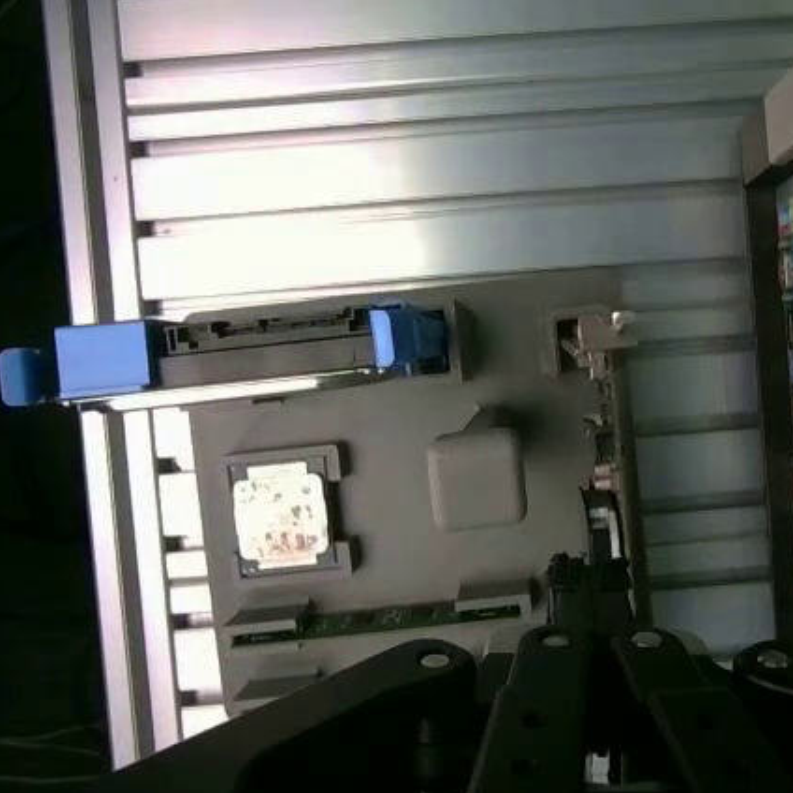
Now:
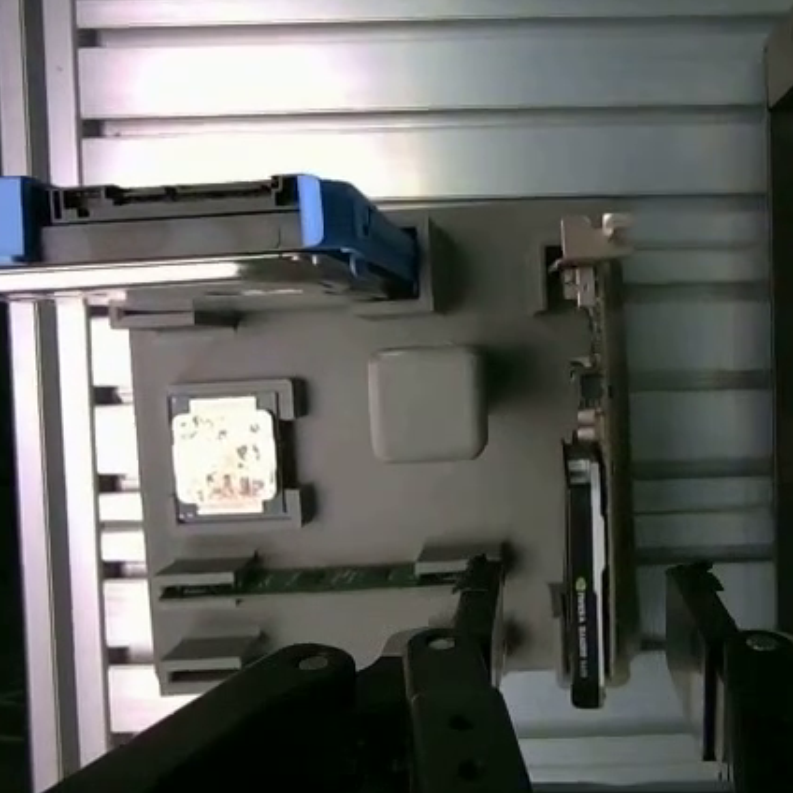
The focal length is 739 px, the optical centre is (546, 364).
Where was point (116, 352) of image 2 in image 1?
[176, 427]
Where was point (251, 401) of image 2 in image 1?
[302, 466]
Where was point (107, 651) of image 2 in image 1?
[179, 694]
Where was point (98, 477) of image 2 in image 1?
[164, 540]
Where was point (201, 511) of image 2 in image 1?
[261, 566]
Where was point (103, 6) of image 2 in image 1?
[151, 121]
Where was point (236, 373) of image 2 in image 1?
[285, 440]
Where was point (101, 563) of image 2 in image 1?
[171, 616]
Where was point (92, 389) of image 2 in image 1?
[156, 461]
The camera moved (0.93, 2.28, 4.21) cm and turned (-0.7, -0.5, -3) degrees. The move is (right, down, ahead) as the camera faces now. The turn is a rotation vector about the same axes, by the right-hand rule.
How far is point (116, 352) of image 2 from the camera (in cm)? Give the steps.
Same point in image 1: (176, 427)
Lens distortion: small
Corrected for the turn = (176, 427) rotated by (0.7, 0.5, 3) degrees = (182, 398)
Parallax in x = 182 - 116 = 66 px
Pixels from centre = 182 - 546 = -364 px
Depth = (focal length × move right - pixels from centre × move ahead) / parallax = (739 × 0.93 - (-364) × 4.21) / 66 = (687.27 - (-1532.44)) / 66 = 2219.71 / 66 = 33.6 cm
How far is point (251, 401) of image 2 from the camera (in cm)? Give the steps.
Same point in image 1: (302, 466)
Lens distortion: small
Corrected for the turn = (302, 466) rotated by (0.7, 0.5, 3) degrees = (305, 444)
Parallax in x = 305 - 251 = 54 px
Pixels from centre = 305 - 546 = -241 px
Depth = (focal length × move right - pixels from centre × move ahead) / parallax = (739 × 0.93 - (-241) × 4.21) / 54 = (687.27 - (-1014.61)) / 54 = 1701.88 / 54 = 31.5 cm
